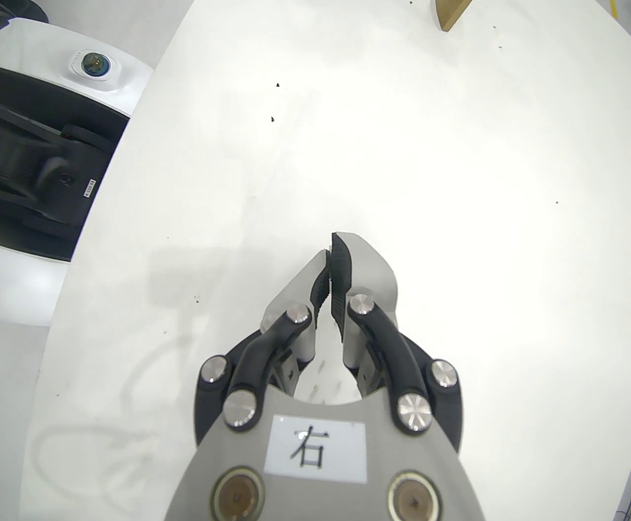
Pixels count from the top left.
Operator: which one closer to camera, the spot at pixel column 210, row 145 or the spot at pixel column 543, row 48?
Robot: spot at pixel column 210, row 145
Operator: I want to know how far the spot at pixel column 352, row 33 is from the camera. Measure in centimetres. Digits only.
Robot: 18.1
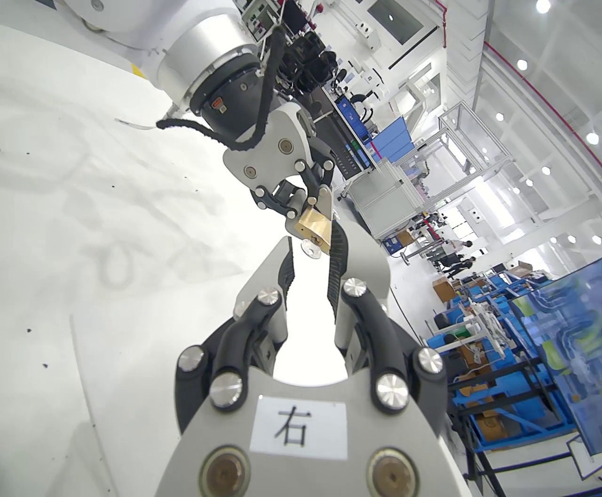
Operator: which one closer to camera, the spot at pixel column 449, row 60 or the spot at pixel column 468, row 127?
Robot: spot at pixel column 468, row 127
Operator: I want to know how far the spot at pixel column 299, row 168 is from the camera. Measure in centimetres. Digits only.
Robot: 20.3
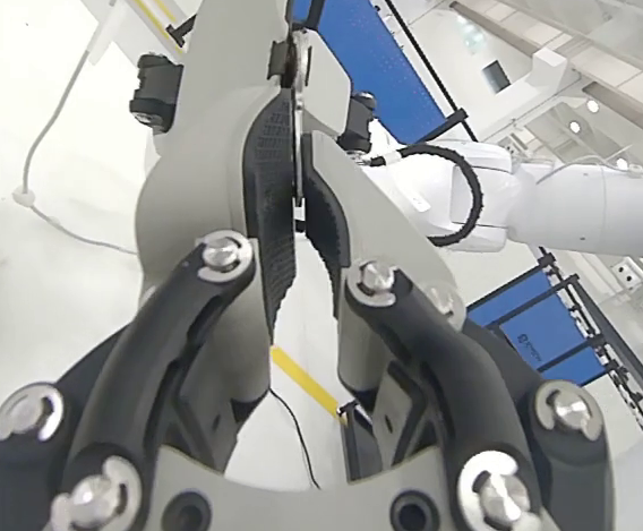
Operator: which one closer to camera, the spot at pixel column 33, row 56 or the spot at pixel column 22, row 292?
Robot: spot at pixel column 22, row 292
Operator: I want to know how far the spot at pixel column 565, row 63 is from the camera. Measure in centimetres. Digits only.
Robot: 781.8
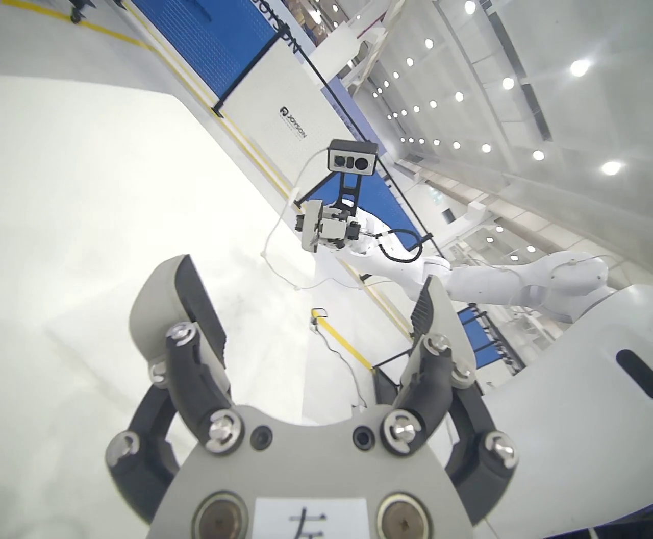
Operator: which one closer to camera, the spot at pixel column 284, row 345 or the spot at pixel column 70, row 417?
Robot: spot at pixel column 70, row 417
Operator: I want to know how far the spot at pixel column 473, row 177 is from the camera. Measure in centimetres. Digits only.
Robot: 645.6
